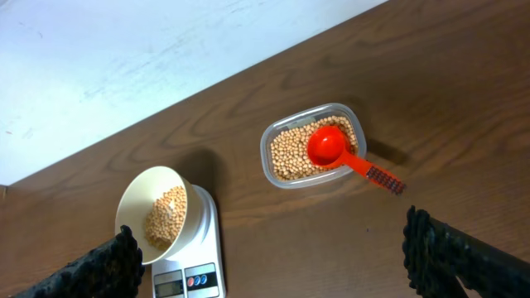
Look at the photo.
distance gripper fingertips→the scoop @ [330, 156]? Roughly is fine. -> 33 cm in a straight line.
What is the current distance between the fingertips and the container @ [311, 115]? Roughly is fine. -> The container @ [311, 115] is 36 cm away.
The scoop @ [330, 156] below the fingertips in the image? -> No.
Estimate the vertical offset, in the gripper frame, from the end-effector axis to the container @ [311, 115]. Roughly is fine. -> Go 6 cm down.
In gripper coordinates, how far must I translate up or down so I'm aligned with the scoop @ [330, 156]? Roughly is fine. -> Shift 11 cm down.
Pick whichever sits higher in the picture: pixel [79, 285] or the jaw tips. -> The jaw tips are higher in the picture.
